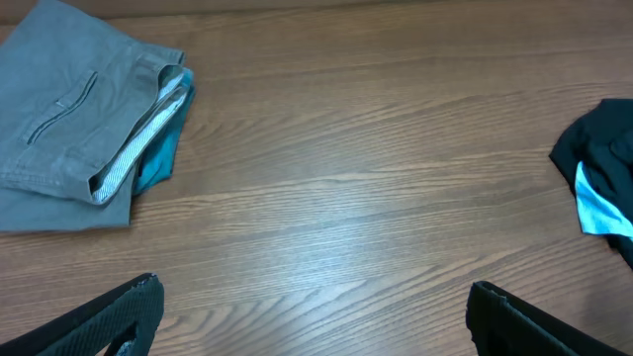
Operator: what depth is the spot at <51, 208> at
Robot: 393 mm
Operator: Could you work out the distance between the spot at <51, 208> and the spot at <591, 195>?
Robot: 779 mm
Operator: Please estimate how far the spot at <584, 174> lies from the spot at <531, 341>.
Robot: 617 mm
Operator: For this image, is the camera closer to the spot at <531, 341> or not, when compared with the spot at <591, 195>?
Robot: yep
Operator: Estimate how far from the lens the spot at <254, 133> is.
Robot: 526 mm
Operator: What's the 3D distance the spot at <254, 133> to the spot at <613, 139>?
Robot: 631 mm
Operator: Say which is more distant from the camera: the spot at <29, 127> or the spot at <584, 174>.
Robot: the spot at <584, 174>
